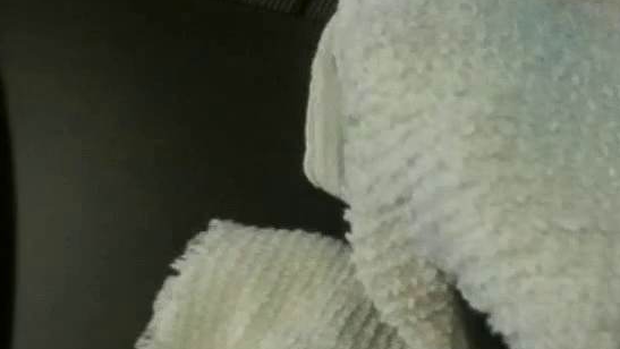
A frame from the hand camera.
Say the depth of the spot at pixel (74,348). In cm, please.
About 28.1 centimeters.
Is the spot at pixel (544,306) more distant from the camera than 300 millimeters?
Nope.
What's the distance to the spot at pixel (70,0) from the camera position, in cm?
About 29.4 centimeters.
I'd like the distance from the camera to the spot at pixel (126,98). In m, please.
About 0.287 meters.
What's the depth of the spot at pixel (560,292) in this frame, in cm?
About 13.4 centimeters.
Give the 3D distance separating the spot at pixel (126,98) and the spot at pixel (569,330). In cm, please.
About 19.4 centimeters.
